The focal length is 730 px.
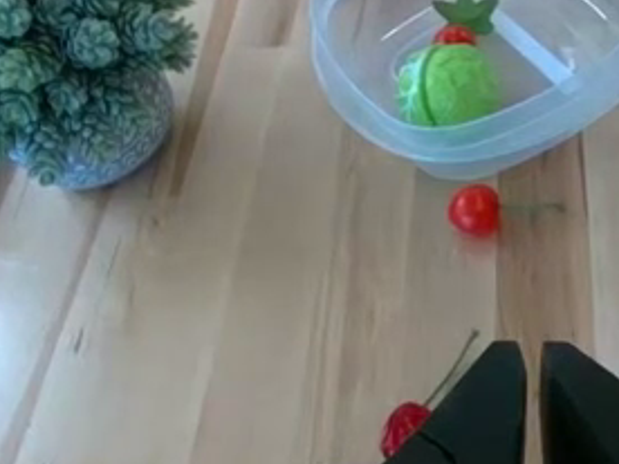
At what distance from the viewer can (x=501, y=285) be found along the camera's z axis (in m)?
0.327

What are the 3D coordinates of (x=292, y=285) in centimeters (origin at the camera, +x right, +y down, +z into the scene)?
(-0.7, 2.7, 37.1)

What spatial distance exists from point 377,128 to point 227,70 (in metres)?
0.154

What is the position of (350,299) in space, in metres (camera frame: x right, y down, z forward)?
(0.021, 0.032, 0.354)

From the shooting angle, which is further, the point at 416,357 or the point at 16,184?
the point at 16,184

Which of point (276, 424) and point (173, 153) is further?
point (173, 153)

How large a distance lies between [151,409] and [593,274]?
21.5 cm

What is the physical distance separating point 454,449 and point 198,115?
416mm

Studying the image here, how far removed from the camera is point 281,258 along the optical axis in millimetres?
383

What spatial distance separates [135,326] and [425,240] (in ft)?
0.501

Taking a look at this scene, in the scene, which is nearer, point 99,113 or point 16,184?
point 99,113

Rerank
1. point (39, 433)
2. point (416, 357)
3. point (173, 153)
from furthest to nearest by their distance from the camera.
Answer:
point (173, 153) > point (39, 433) > point (416, 357)

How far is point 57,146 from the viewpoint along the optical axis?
393 mm

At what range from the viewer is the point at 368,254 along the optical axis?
0.365 meters

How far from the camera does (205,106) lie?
469 mm

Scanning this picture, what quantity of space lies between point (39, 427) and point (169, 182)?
0.476ft

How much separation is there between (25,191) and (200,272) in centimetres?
14.4

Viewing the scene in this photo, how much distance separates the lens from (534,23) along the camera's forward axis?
1.348 ft

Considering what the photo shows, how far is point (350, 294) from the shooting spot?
0.356 meters

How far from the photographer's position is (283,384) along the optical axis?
0.342 m

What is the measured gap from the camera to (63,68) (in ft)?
1.233

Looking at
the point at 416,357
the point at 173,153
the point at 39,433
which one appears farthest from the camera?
the point at 173,153

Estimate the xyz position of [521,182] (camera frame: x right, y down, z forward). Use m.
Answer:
(0.106, -0.025, 0.355)
